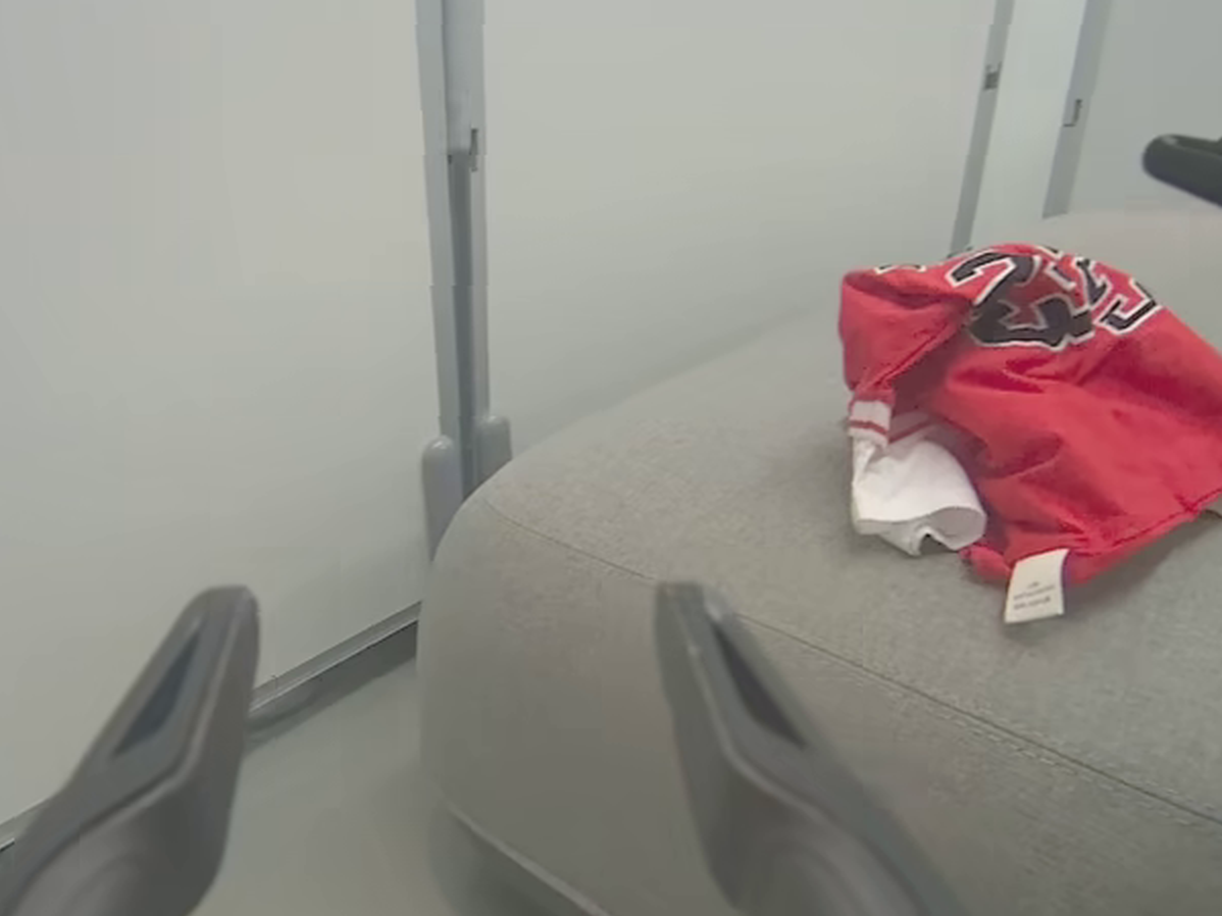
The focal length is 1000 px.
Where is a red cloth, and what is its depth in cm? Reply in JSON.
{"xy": [1110, 423], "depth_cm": 44.1}
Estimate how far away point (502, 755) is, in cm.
60.3
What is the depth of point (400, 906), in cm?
75.4
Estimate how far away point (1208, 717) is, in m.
0.38
